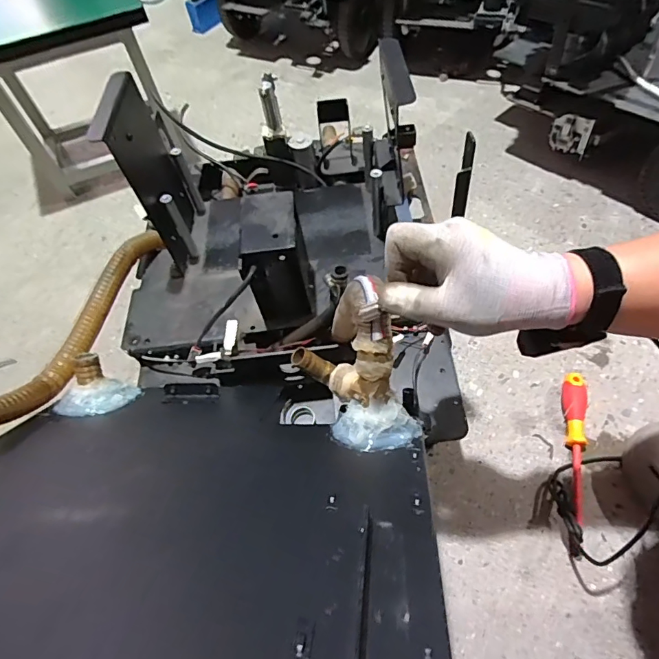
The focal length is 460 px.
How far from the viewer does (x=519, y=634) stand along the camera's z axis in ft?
1.59

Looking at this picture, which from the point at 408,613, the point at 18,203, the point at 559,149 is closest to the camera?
the point at 408,613

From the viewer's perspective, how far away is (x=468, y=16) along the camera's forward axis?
1.08m

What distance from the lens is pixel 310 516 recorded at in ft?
0.97

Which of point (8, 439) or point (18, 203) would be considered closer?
point (8, 439)

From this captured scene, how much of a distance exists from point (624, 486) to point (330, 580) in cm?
50.8

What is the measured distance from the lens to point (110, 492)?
0.34 meters

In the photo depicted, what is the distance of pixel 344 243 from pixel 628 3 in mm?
562

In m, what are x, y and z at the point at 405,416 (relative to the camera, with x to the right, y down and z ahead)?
(0.069, 0.079, 0.403)

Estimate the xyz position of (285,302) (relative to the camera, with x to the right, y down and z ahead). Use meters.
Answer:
(-0.051, -0.031, 0.565)

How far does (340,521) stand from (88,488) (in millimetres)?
199

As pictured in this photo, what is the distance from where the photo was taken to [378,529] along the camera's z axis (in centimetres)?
27.7

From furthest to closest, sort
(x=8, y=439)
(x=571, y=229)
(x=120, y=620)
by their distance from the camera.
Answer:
(x=571, y=229) > (x=8, y=439) > (x=120, y=620)

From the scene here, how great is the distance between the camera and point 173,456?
394 millimetres

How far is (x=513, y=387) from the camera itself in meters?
0.68

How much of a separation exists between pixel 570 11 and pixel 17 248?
110.3 centimetres

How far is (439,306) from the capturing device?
1.073 ft

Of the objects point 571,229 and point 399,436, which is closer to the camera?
point 399,436

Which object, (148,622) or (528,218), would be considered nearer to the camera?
(148,622)

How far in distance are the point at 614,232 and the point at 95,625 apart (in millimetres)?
942

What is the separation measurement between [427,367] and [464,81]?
0.93 m

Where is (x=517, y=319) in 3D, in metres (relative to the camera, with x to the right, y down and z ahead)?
(0.139, -0.006, 0.328)

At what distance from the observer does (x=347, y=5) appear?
3.721ft
